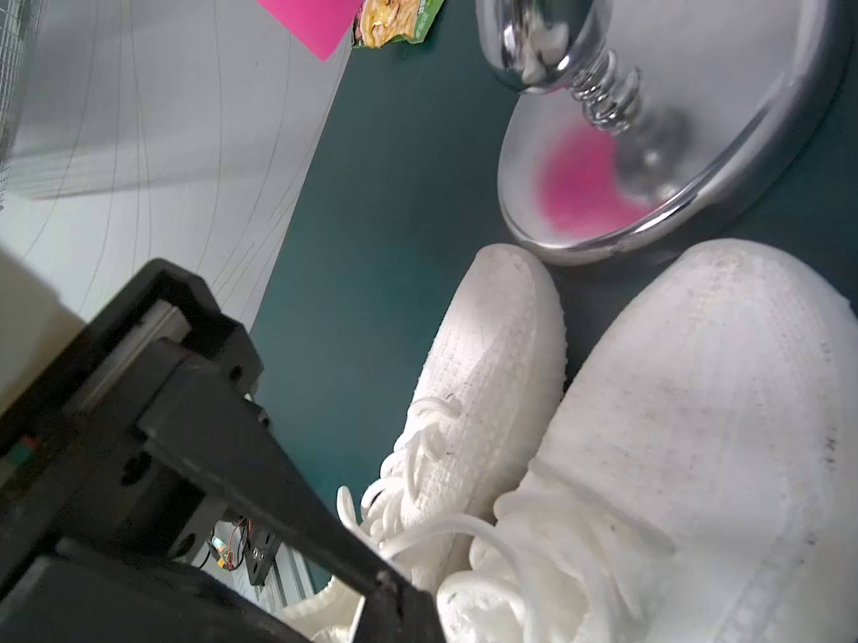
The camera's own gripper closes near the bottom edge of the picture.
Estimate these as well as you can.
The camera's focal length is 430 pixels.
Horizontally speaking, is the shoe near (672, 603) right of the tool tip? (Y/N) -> Y
